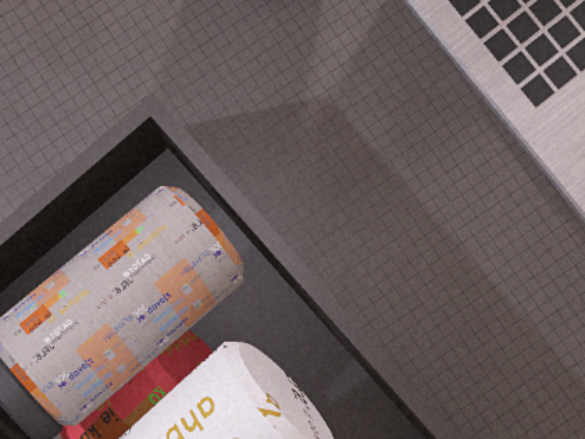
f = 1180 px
(1) Along the viewing direction, how far away is the point at <193, 348>? Roughly is fine.
Solution: The image puts the point at <193, 348> at a depth of 69 centimeters.
(2) What's farther from the viewpoint: the point at <249, 356> or the point at <263, 321>?
Solution: Given the point at <249, 356> and the point at <263, 321>, the farther one from the lens is the point at <263, 321>.
(3) Is it more than 30 centimeters from the camera to the jar @ <106, 313>? Answer yes or no.
Solution: Yes.
(4) Is the point at <174, 375> or the point at <388, 202> the nearer one?
Solution: Looking at the point at <174, 375> and the point at <388, 202>, what sits nearer the lens is the point at <174, 375>.
(5) What's the distance to the point at <289, 61> from the camera position? Roughly is fine.
Solution: The point at <289, 61> is at a depth of 77 centimeters.
(6) How far are the jar @ <106, 313> and the point at <125, 377> from each other? Roughly is fine.
Solution: The Euclidean distance from the jar @ <106, 313> to the point at <125, 377> measures 4 centimeters.
